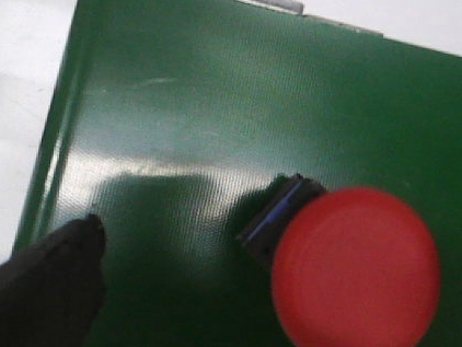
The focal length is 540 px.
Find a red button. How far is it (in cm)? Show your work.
Position in the image: (355, 270)
Opposite edges: (272, 288), (439, 271)
Span in pixels = √((439 − 272)² + (288 − 271)²) = 168 px
Real span ≈ 3.9 cm
Distance from the camera = focal length × real span / span in pixels = 540 × 3.9 / 168 = 12.5 cm
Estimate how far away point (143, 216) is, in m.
0.179
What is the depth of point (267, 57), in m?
0.193
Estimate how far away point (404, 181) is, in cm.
19.8
